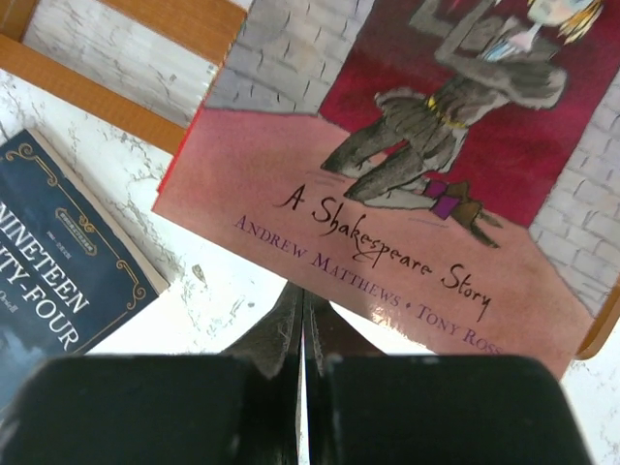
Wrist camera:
Query: Does the shelf at pixel x=194, y=21 lie farther from the camera than the spot at pixel x=436, y=265?
Result: Yes.
Query: Quick one: the pink book at pixel x=417, y=145 or the spot at pixel x=218, y=32, which is farther out from the camera?
Result: spot at pixel x=218, y=32
Query: Between the spot at pixel x=311, y=151 and the spot at pixel x=50, y=404, which is at greater depth?
Result: spot at pixel x=311, y=151
Query: Give me the depth of the spot at pixel x=226, y=162. I need it in cm.
Result: 10.5
Query: Give the depth of the spot at pixel x=487, y=165 relative to the camera. I need it in cm.
Result: 10.8
